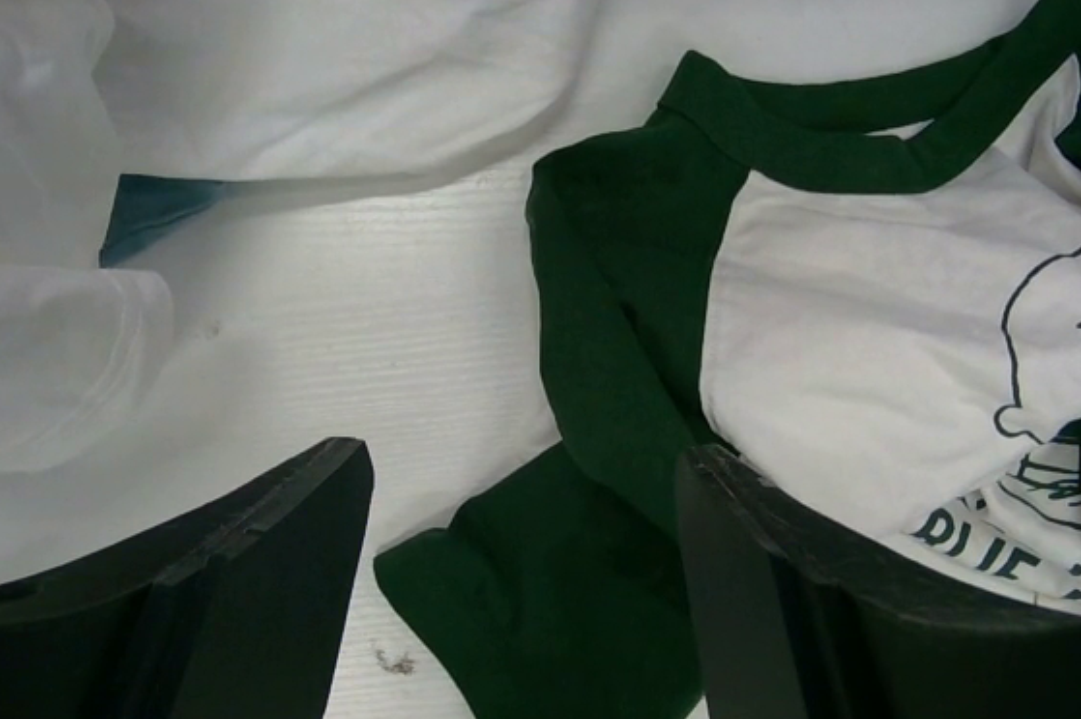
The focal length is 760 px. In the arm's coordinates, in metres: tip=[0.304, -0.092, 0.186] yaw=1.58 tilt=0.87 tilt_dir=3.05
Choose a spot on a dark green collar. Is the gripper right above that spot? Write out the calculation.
Dark green collar: at (801, 136)
Spot straight below the gripper: (485, 402)
Offset right in the picture ≈ 0.130 m
Offset up in the picture ≈ 0.113 m
Picture right, in the arm's axes = (cos(yaw), sin(yaw)) = (cos(1.58), sin(1.58)) = (-0.009, 1.000)
Picture up, in the arm's axes = (-sin(yaw), cos(yaw)) = (-1.000, -0.009)
Move = offset right × picture right + offset up × picture up = 0.130 × (-0.009, 1.000) + 0.113 × (-1.000, -0.009) = (-0.114, 0.129) m
New position = tip + move = (0.304, -0.092) + (-0.114, 0.129) = (0.190, 0.037) m
Length of the move = √((-0.114)² + 0.129²) = 0.172 m
Lined up (within 0.02 m)? 0.172 ≥ 0.02, so no
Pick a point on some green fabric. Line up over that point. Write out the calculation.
Green fabric: at (544, 600)
Spot straight below the gripper: (485, 402)
Offset right in the picture ≈ 0.022 m
Offset up in the picture ≈ -0.077 m
Picture right, in the arm's axes = (cos(yaw), sin(yaw)) = (cos(1.58), sin(1.58)) = (-0.009, 1.000)
Picture up, in the arm's axes = (-sin(yaw), cos(yaw)) = (-1.000, -0.009)
Move = offset right × picture right + offset up × picture up = 0.022 × (-0.009, 1.000) + (-0.077) × (-1.000, -0.009) = (0.077, 0.023) m
New position = tip + move = (0.304, -0.092) + (0.077, 0.023) = (0.381, -0.069) m
Length of the move = √(0.077² + 0.023²) = 0.080 m
Already lined up (within 0.02 m)? 0.080 ≥ 0.02, so no
